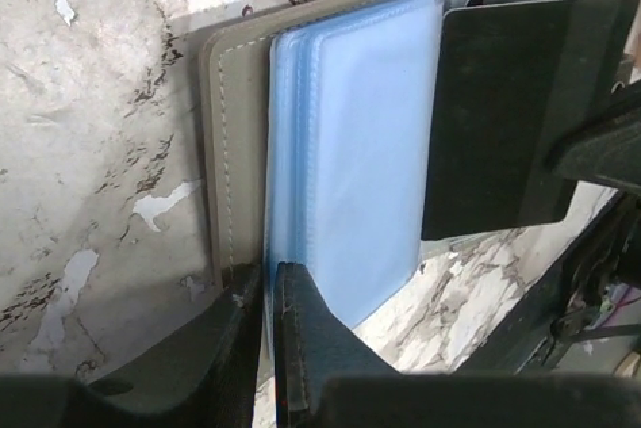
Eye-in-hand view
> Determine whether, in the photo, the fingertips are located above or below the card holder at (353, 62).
below
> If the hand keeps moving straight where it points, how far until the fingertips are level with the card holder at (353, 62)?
3 cm
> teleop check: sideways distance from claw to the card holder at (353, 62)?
right 2 cm
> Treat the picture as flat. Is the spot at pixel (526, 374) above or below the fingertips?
below
